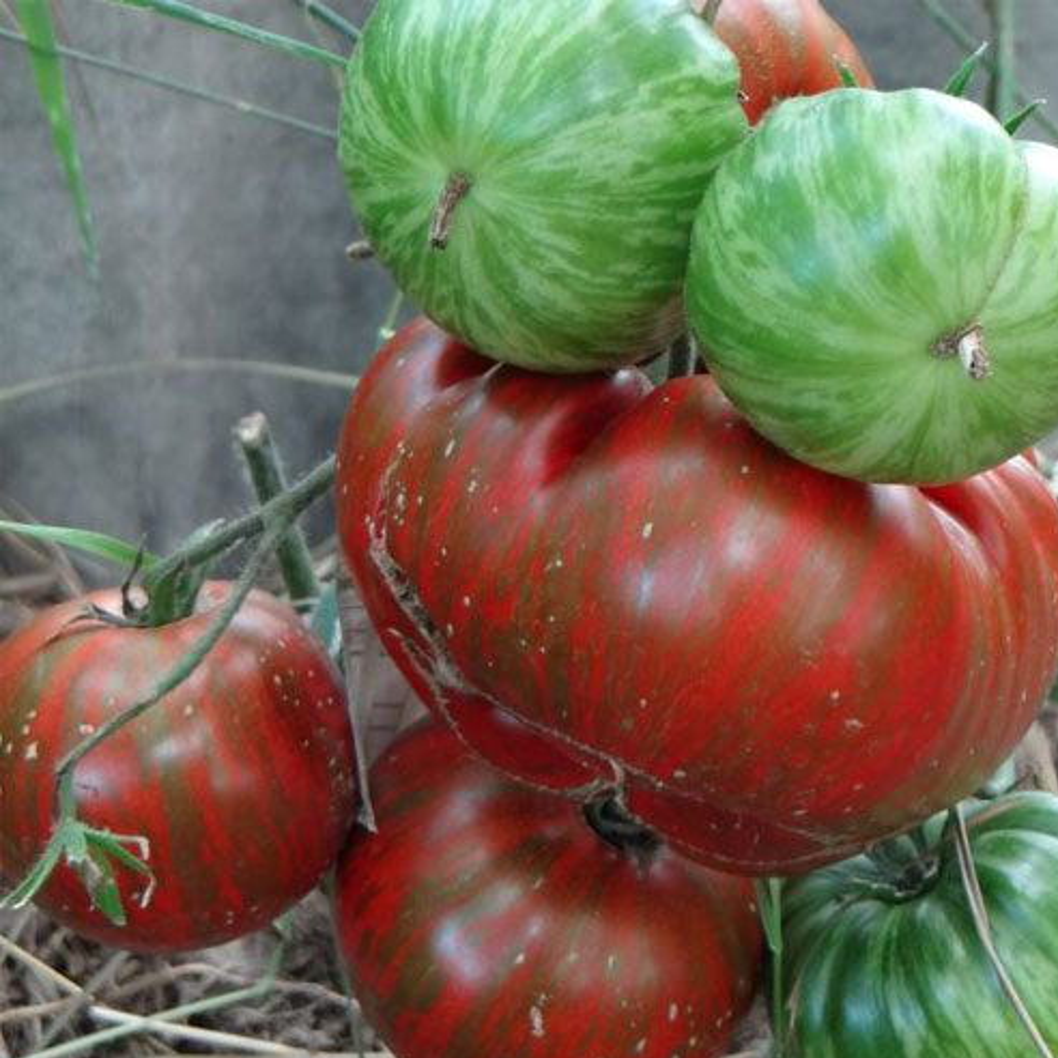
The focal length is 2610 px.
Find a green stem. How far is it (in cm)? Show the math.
Pixel: (250, 521)
Edge pixels: (140, 583), (334, 474)
Size in the image = sqrt((334 - 140)**2 + (583 - 474)**2) = 223 px
True size ~ 4.0 cm
Distance = focal length * true size / size in the image = 2610 * 4.0 / 223 = 46.8 cm
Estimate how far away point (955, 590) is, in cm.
39.9
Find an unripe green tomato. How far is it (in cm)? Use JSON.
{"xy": [902, 284], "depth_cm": 35.6}
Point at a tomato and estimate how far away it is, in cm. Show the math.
Pixel: (693, 601)
Edge pixels: (338, 484), (1035, 710)
Size in the image = sqrt((1035 - 338)**2 + (710 - 484)**2) = 733 px
True size ~ 11.2 cm
Distance = focal length * true size / size in the image = 2610 * 11.2 / 733 = 39.9 cm
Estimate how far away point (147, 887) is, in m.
0.446
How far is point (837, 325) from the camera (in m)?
0.359
